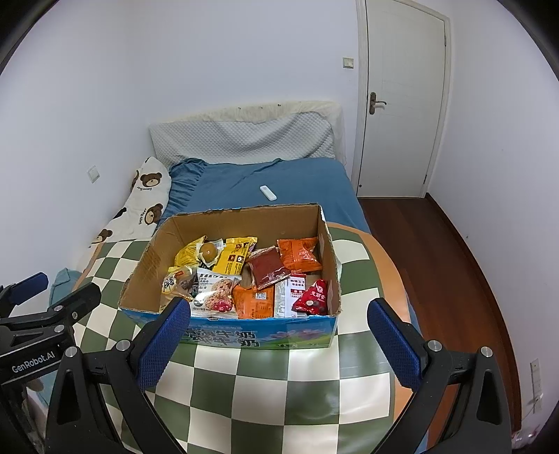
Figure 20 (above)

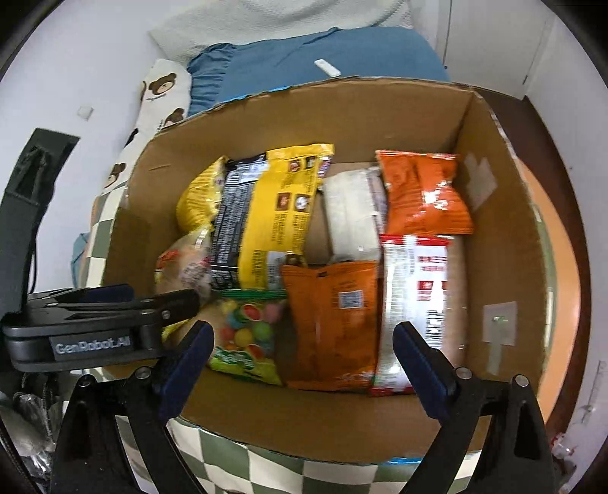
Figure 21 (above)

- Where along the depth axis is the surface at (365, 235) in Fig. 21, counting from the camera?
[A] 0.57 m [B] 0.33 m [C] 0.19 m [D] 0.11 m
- C
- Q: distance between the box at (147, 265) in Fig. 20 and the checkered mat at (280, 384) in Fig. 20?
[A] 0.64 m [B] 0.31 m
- B
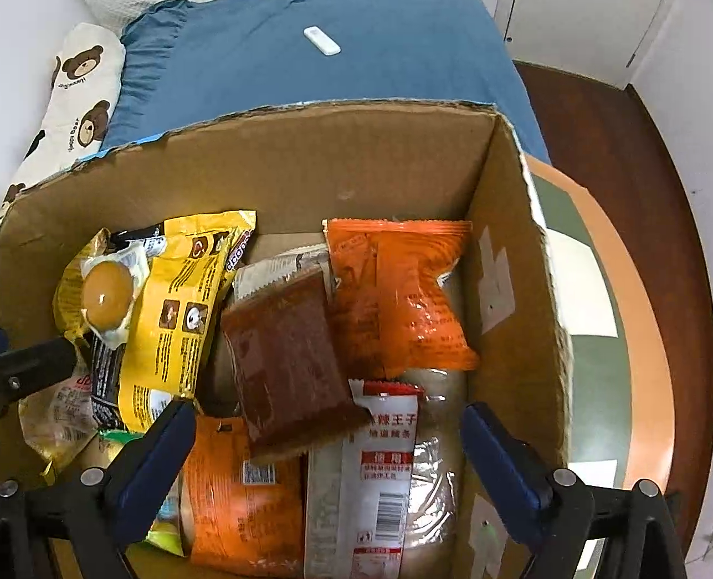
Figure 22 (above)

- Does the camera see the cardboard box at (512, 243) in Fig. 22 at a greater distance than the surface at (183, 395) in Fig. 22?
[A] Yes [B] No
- B
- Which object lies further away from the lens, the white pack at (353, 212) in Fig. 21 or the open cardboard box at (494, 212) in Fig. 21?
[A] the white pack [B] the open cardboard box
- A
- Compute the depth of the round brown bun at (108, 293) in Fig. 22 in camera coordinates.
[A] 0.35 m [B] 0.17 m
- B
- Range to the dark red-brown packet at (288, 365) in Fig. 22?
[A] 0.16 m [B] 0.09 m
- A
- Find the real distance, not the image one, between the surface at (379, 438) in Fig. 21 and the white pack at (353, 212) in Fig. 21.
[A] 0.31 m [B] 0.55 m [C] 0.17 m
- C
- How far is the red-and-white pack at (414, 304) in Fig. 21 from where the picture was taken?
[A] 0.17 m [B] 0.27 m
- A
